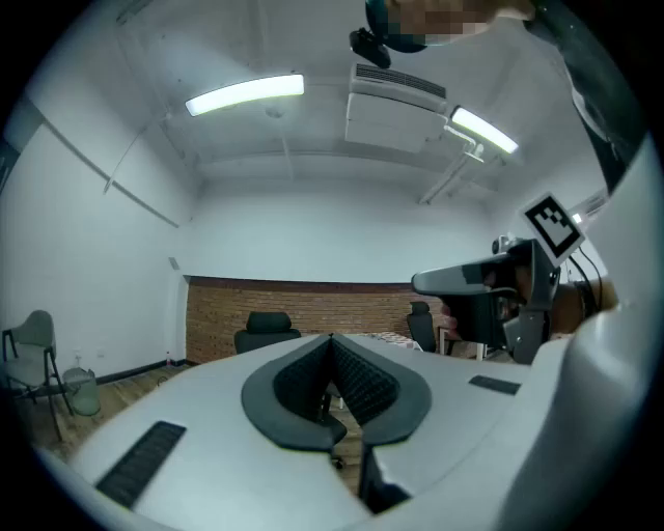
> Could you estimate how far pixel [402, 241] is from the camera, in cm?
205.8
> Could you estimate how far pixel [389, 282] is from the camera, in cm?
193.6
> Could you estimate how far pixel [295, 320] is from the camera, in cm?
187.0
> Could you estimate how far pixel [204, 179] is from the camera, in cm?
201.0
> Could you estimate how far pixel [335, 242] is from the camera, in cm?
198.8
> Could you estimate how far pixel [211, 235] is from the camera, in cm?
189.7
